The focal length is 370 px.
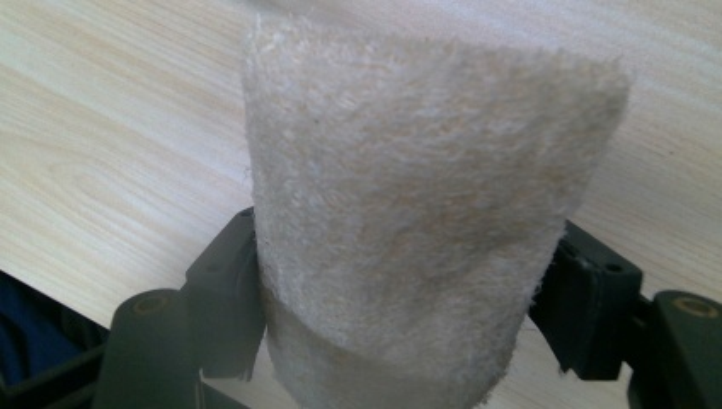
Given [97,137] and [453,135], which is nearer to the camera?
[453,135]

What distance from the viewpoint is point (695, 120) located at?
0.350 feet

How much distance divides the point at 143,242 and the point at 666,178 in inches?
7.92

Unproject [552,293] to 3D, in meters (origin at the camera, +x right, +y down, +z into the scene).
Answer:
(0.043, 0.020, 0.082)

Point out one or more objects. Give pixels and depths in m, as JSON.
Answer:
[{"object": "cream fuzzy cloth roll", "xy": [426, 212], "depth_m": 0.055}]

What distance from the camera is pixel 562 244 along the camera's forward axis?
0.260 feet

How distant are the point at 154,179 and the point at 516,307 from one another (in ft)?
0.483

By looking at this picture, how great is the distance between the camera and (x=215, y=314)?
6.8cm

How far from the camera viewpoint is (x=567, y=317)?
3.01 inches

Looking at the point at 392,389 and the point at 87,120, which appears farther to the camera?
the point at 87,120

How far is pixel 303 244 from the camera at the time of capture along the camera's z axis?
0.062m

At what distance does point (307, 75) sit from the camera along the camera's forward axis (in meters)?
0.049

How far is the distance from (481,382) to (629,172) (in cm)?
8.4

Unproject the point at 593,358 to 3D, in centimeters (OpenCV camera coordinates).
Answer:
(4.5, 3.0, 7.2)

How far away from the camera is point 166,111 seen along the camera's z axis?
0.472 ft

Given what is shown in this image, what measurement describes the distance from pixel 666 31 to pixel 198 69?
0.148m

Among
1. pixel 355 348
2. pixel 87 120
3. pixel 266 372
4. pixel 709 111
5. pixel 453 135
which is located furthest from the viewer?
pixel 266 372

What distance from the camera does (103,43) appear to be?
141mm
